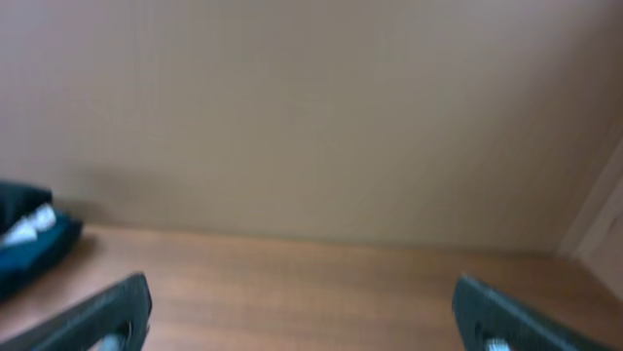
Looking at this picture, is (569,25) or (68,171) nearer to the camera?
(569,25)

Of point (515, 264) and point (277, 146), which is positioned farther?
point (515, 264)

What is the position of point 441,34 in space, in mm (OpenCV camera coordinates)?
(206, -217, 486)

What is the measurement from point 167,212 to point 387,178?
47.4 cm

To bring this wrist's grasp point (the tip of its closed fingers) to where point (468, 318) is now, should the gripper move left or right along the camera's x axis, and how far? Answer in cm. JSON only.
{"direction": "right", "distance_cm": 4.5}

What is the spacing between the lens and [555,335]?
6.0 centimetres

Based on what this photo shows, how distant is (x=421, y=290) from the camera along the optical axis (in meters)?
0.575

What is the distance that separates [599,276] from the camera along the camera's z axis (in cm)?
61.6

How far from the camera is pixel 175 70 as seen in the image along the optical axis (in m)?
0.537

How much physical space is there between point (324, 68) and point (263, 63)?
102 mm

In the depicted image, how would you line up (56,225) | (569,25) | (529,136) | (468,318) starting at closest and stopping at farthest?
(468,318) → (569,25) → (529,136) → (56,225)

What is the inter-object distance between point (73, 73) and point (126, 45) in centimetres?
12.1

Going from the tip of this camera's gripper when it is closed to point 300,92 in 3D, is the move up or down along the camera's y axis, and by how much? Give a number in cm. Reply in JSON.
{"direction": "up", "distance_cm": 17.6}

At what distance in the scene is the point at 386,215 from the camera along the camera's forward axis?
65.6 cm

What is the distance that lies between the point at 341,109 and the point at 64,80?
497mm

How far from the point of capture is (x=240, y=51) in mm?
515

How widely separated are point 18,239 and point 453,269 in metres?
0.799

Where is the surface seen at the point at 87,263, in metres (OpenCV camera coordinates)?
(-0.436, 0.176, 0.616)

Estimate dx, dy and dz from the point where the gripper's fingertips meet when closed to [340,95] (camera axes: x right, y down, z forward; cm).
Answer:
(5.5, -17.1, 44.5)

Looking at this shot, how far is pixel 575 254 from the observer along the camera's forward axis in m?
0.666

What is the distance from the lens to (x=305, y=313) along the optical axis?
1.721 ft

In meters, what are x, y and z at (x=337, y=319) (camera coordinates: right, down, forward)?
(0.047, 0.237, 0.516)

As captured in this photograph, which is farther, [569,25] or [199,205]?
[199,205]

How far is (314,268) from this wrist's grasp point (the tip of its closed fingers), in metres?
0.544

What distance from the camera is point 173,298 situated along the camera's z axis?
546 millimetres

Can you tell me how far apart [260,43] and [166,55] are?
0.529 ft

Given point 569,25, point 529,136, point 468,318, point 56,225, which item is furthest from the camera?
point 56,225
